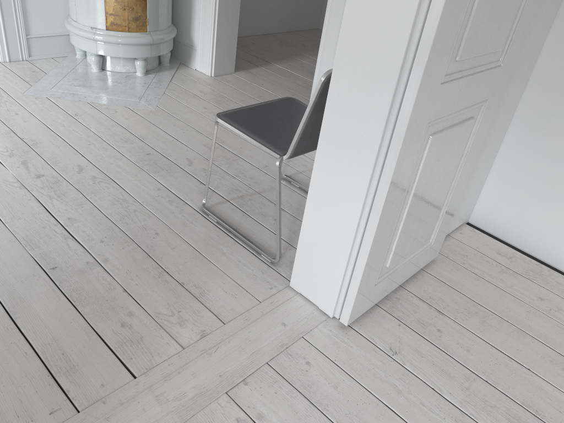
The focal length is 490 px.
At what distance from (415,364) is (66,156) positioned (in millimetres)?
1907

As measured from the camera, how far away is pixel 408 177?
1474 millimetres

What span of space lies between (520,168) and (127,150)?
196 centimetres

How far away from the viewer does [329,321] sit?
176cm

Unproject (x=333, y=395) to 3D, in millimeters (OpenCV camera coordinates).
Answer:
(158, 570, 1498)

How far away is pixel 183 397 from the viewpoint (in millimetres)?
1413

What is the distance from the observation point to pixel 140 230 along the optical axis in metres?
2.04

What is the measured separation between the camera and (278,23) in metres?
5.15

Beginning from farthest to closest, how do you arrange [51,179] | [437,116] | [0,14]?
1. [0,14]
2. [51,179]
3. [437,116]

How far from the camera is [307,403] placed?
4.79 feet

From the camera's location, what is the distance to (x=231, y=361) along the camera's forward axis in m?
1.55

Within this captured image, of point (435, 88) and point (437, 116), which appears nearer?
point (435, 88)

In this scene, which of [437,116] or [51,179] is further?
[51,179]

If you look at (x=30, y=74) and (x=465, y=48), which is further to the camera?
(x=30, y=74)

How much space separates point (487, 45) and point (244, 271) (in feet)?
3.78

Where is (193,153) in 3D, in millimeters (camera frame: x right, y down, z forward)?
(-486, -305, 2671)

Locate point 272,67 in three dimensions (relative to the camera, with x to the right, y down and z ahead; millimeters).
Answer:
(-82, -1213, 4162)

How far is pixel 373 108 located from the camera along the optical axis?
4.50ft

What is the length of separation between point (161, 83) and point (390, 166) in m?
2.52

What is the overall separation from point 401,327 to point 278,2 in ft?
13.6

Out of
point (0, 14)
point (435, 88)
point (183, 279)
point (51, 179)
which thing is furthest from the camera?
point (0, 14)

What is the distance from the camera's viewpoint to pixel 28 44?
11.3 ft

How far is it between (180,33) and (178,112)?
3.47 ft
